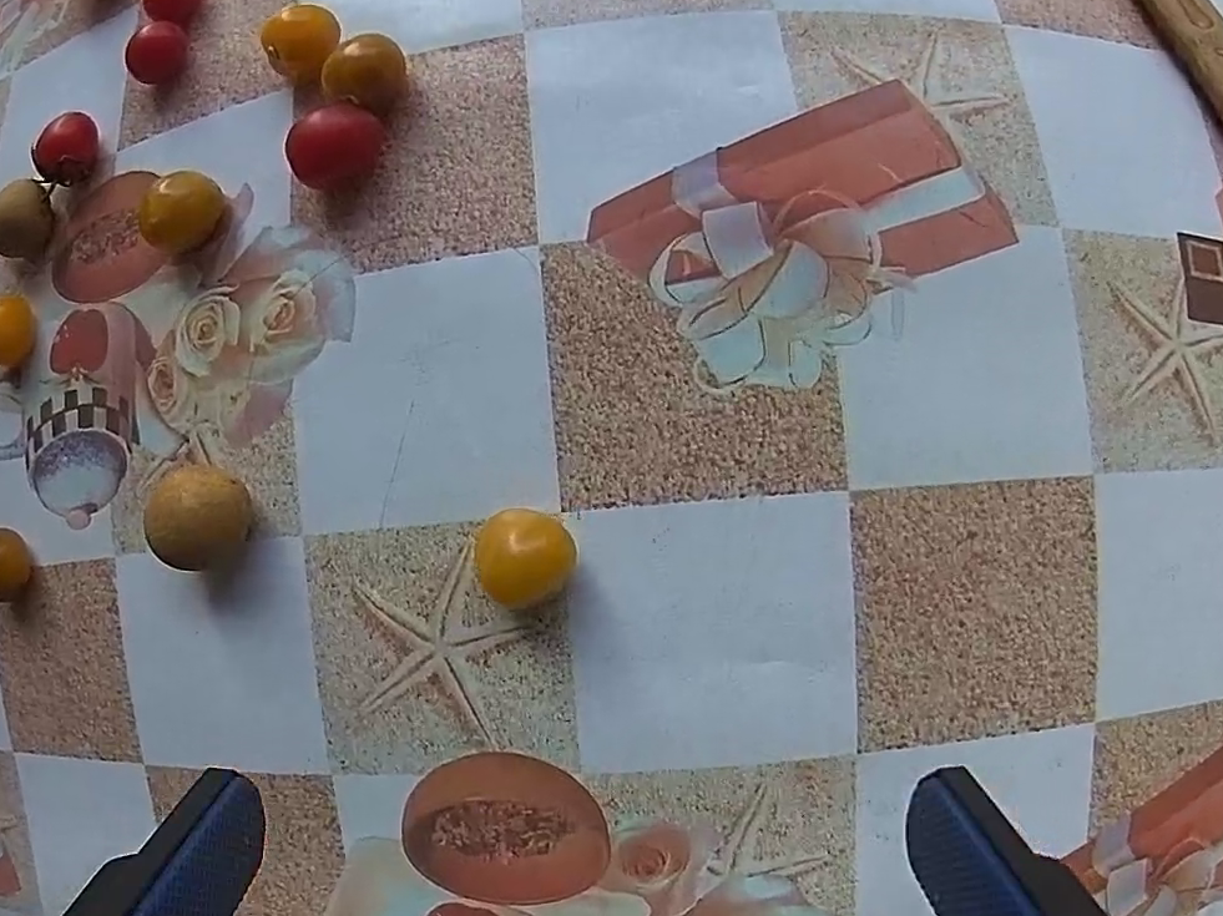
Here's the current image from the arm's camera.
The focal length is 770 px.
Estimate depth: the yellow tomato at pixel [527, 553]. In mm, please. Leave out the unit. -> 166
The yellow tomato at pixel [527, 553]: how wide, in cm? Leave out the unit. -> 2.3
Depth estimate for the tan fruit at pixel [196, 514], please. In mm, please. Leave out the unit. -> 166
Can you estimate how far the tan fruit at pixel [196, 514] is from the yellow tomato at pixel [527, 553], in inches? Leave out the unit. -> 3.2
